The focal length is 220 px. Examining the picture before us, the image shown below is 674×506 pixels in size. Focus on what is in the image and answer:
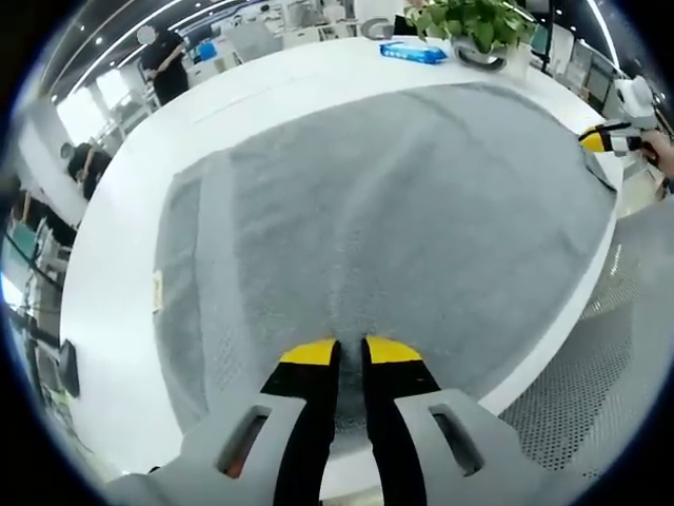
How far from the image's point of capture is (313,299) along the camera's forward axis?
138 mm

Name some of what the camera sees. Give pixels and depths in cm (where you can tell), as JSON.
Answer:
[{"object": "towel", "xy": [391, 211], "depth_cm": 16.6}, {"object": "white table", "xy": [115, 264]}]

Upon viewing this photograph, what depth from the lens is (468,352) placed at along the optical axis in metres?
0.110

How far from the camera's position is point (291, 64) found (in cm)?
46.1

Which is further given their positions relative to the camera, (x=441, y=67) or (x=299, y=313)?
(x=441, y=67)

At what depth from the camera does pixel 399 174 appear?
0.605 feet

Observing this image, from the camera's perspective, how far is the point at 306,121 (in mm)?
249

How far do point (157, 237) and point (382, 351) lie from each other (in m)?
0.251

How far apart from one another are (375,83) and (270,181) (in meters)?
0.271

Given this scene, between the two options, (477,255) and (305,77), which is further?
(305,77)

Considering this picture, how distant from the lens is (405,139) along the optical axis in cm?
21.0

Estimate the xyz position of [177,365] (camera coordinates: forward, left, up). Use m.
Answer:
(0.119, 0.131, -0.094)

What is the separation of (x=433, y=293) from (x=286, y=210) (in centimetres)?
12.7

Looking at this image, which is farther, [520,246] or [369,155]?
[369,155]

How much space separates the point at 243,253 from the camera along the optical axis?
0.161 m

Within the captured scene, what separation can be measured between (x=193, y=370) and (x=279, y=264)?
0.109m

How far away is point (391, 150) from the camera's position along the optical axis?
0.202 metres

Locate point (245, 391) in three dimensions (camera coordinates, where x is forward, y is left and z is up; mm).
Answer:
(111, 64, -94)
